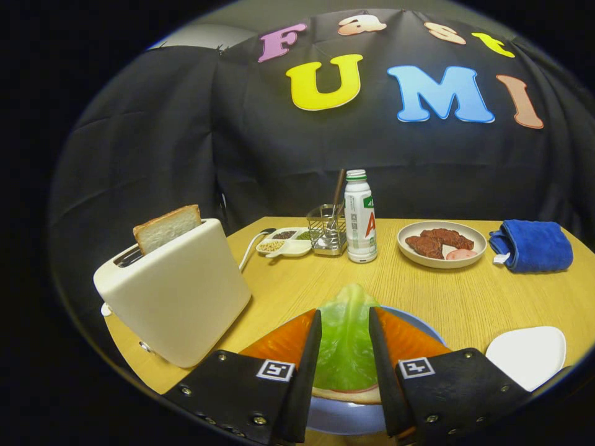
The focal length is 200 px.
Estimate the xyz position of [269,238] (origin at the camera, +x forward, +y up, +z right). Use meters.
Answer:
(0.562, -0.047, -0.080)

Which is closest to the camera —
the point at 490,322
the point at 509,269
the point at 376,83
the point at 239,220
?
the point at 490,322

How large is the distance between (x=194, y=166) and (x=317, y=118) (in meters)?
0.63

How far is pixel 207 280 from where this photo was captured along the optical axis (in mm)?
243

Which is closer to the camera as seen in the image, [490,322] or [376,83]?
[490,322]

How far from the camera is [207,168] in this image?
961 millimetres

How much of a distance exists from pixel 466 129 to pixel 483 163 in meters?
0.15

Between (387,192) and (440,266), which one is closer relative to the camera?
(440,266)

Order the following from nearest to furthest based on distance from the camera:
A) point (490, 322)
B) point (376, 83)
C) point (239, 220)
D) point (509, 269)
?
1. point (490, 322)
2. point (509, 269)
3. point (376, 83)
4. point (239, 220)

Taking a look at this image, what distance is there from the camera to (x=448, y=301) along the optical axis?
0.22 meters

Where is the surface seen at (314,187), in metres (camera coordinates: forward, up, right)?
(0.773, 0.158, 0.062)

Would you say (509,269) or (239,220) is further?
(239,220)

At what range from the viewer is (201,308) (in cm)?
22.3

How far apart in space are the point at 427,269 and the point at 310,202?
1.852 feet

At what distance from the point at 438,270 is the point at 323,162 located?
57.8cm

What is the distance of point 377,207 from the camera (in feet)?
2.23

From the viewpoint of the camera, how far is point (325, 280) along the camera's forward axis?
0.36 metres

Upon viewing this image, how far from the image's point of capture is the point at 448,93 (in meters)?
0.40

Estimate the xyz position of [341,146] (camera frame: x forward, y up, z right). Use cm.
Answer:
(66.9, 31.6, 14.3)

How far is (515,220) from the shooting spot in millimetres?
242

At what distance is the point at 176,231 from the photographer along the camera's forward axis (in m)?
0.23

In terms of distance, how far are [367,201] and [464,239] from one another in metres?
0.26

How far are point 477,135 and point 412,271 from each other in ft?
1.90
